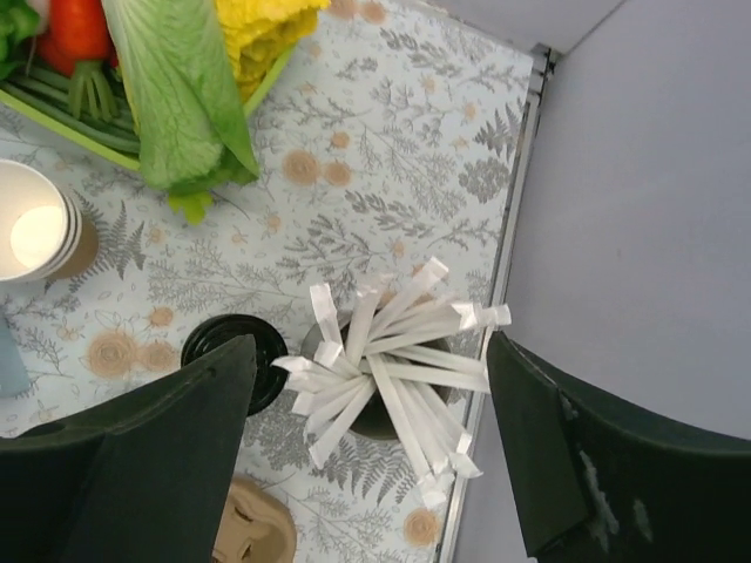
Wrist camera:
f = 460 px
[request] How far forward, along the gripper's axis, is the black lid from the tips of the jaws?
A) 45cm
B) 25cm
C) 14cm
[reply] C
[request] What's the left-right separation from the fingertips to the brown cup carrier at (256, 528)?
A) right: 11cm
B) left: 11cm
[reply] B
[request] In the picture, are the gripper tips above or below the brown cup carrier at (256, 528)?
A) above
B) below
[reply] A
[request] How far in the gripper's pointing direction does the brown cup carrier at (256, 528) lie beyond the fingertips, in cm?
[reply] 2cm
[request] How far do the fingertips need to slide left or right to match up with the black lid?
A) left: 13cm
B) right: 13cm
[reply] A
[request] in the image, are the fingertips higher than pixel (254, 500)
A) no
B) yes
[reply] B
